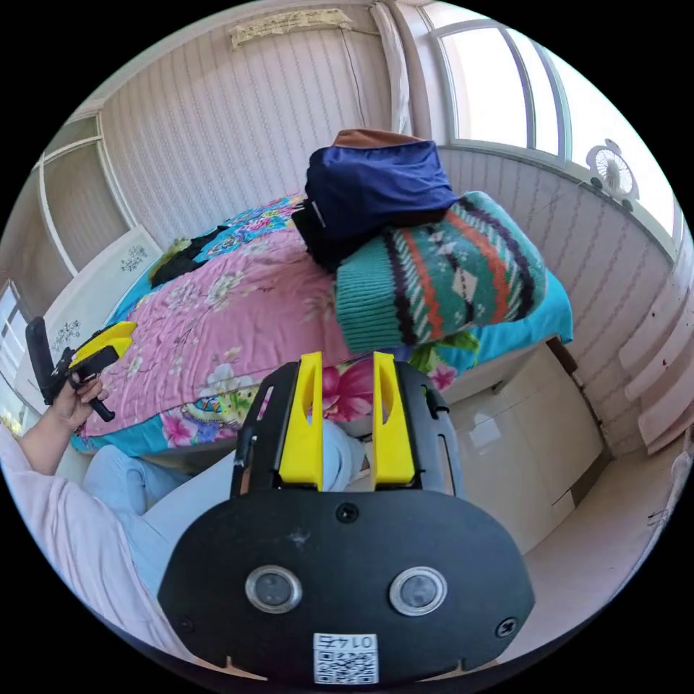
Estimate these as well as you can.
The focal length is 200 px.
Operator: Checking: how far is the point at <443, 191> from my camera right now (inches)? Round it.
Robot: Approximately 12 inches.
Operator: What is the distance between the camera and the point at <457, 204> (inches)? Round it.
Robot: Approximately 13 inches.
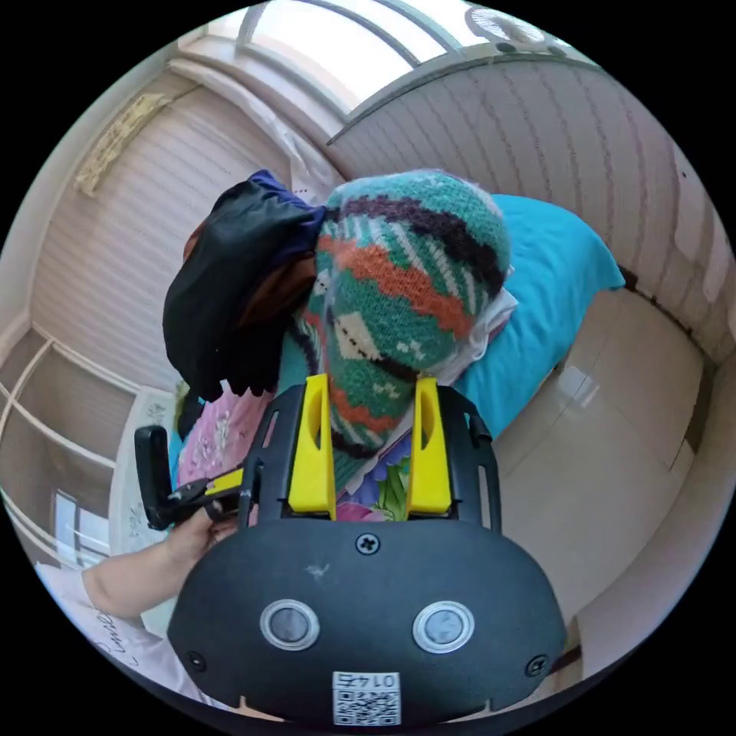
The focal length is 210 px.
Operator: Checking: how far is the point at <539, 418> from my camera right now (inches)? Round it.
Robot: Approximately 24 inches.
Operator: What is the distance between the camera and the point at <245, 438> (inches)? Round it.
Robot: Approximately 21 inches.
